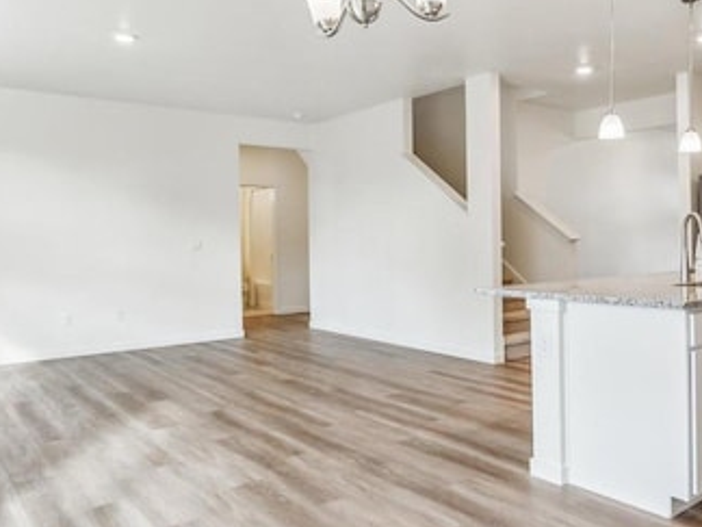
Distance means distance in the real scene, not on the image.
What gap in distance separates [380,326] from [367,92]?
103 inches

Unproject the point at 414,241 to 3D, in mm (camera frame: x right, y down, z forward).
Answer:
(726, -234, 6834)

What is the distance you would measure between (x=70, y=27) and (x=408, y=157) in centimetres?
342

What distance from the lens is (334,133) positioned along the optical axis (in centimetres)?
815

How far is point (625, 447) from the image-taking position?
103 inches

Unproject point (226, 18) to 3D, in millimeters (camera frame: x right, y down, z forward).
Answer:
(-826, -1681, 4503)

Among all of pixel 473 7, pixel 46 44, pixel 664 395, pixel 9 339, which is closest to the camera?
pixel 664 395

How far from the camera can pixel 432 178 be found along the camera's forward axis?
21.6 ft

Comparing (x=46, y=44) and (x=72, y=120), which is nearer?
(x=46, y=44)

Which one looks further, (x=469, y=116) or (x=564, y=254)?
(x=564, y=254)

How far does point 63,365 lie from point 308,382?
271 cm

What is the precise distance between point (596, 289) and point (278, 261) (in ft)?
25.6

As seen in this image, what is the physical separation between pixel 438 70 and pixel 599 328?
12.0ft

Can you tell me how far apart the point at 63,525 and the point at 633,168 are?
22.9 feet

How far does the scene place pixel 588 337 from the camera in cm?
279

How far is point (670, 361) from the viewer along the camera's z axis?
2441 millimetres

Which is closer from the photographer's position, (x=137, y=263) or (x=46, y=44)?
(x=46, y=44)

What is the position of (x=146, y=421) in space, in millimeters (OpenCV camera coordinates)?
(-1309, 1037, 4307)

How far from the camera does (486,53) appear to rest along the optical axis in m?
5.19

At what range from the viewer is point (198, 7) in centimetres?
433

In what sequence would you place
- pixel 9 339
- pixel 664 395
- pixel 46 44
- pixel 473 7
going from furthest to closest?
pixel 9 339
pixel 46 44
pixel 473 7
pixel 664 395

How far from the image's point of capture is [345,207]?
8.00 metres

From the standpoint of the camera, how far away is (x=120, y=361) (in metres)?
6.62
